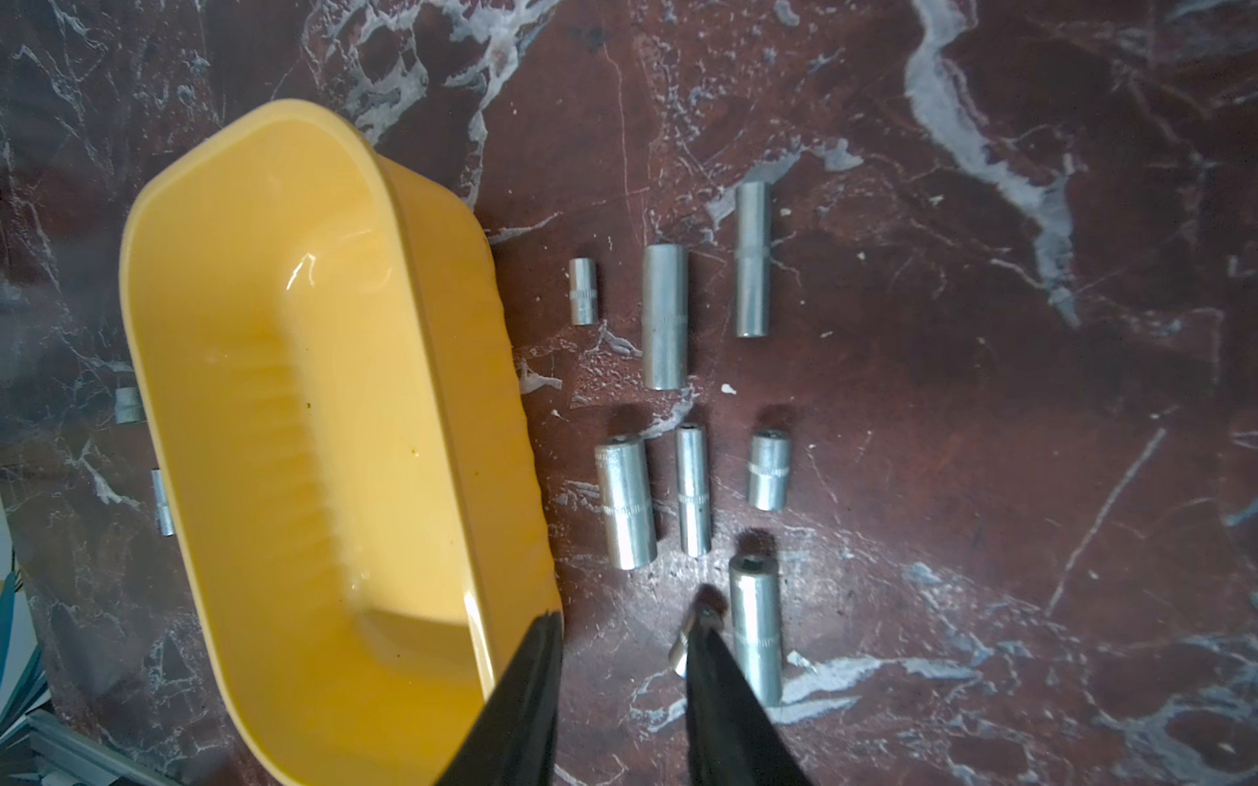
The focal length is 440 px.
### Measure the width of the short socket at pixel (622,454) from the image. (Unit: centimeters)
1.9 cm

### What's the range from the camera to the small socket at pixel (583,280)? (Unit: centimeters)
17.3 cm

### What is the length of the short socket at pixel (622,454) at its widest or tallest, whichever is longer? (Unit: centimeters)
4.9 cm

### Where along the depth axis is the short socket at pixel (622,454), counting from the camera? (Unit: centimeters)
16.8 cm

